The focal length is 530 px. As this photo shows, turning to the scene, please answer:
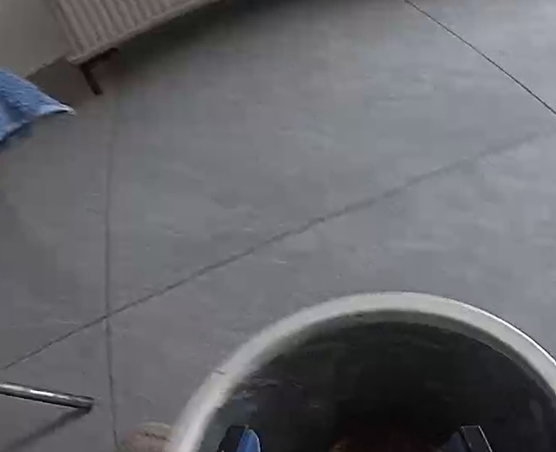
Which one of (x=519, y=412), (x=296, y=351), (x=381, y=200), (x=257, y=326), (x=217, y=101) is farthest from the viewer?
(x=217, y=101)

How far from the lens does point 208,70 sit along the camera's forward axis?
4.193 ft

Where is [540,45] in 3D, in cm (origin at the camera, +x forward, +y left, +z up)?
(95.8, -52.5, 39.6)

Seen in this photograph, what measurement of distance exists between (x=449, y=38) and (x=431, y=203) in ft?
1.735

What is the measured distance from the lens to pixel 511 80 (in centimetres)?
89.0

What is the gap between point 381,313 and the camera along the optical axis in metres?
0.312

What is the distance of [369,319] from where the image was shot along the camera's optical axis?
31.5 cm

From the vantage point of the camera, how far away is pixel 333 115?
960 millimetres

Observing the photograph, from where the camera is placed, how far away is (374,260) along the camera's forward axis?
687 mm

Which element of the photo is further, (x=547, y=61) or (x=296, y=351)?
(x=547, y=61)

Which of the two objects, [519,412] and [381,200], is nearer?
[519,412]

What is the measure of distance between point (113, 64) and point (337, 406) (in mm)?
1384

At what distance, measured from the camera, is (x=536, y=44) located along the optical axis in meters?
0.964

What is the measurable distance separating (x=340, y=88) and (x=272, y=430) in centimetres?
80.6

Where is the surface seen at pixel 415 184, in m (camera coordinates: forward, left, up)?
(0.765, -0.201, 0.064)

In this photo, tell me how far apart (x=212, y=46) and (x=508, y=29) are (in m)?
0.761

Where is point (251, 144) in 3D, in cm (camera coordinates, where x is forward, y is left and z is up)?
(97.2, 5.1, 15.0)

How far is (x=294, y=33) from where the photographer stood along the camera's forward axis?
4.205ft

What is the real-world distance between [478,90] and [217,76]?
0.616 m

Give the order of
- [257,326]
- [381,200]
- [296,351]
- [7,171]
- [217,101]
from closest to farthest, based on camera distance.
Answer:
[296,351] < [257,326] < [381,200] < [217,101] < [7,171]

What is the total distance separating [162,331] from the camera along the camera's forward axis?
28.50 inches

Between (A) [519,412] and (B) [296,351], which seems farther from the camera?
(B) [296,351]

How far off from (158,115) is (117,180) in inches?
8.77
